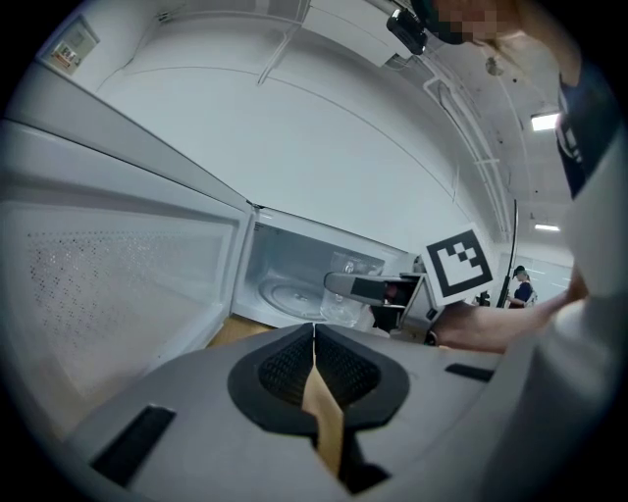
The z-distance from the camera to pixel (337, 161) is 1021 millimetres.
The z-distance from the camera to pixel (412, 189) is 1316 millimetres.
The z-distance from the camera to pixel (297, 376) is 81 millimetres.
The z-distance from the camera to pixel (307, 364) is 93 millimetres.
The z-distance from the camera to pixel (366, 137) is 1075 millimetres.
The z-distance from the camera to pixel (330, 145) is 986 millimetres.
